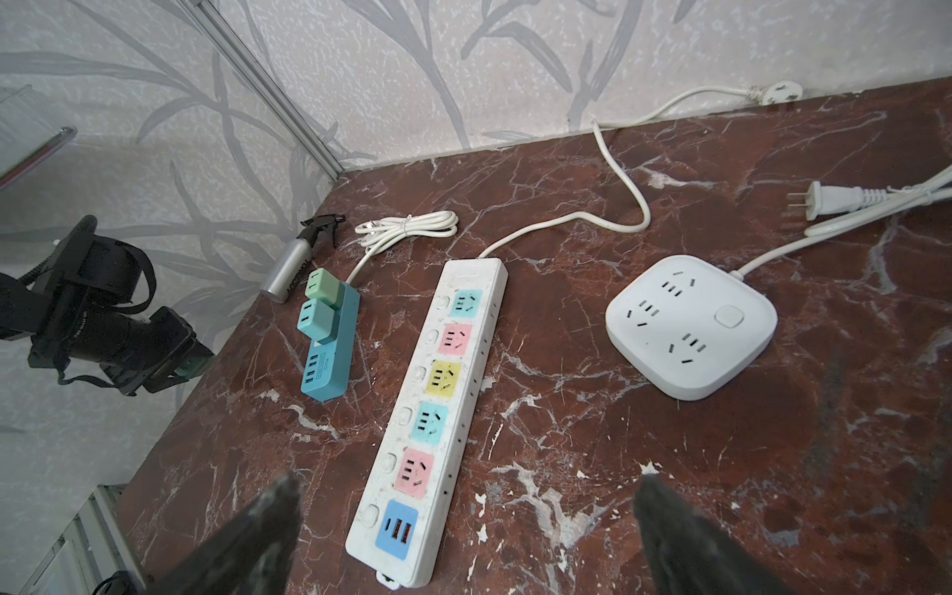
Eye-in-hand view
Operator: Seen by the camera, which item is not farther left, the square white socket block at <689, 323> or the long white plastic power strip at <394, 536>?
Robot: the square white socket block
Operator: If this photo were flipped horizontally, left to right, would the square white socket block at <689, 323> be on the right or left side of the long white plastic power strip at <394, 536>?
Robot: left
